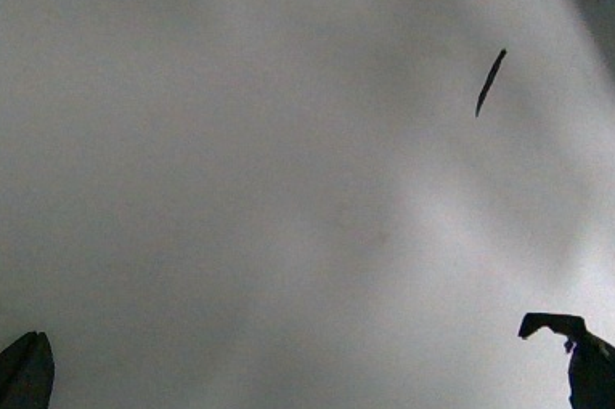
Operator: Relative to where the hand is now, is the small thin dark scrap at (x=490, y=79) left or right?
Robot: right
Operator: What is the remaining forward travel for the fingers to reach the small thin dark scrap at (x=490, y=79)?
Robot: 9.7cm
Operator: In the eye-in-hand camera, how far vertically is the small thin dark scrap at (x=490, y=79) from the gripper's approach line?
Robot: 0.9cm up
